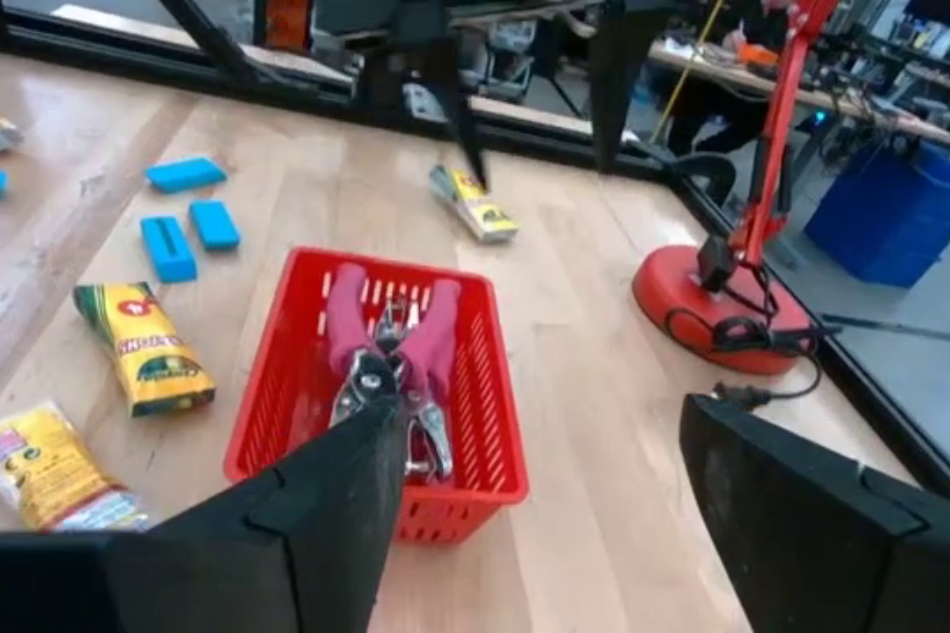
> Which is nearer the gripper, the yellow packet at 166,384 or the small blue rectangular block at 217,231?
the yellow packet
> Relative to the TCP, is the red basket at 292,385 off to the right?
no
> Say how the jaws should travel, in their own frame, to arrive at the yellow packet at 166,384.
left 6.3 in, down 2.5 in, forward 5.5 in
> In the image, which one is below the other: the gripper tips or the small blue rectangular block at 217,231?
the gripper tips
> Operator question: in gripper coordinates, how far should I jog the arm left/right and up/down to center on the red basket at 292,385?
left 4.3 in, down 3.0 in
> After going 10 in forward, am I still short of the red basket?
no
